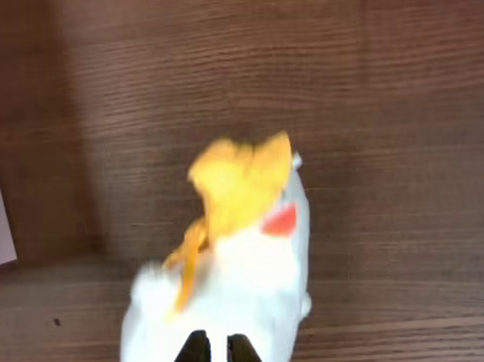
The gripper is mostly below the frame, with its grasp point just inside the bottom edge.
Moving straight along its axis, the tool tip reaches the level of the white toy at x=225, y=289 after 59 mm.
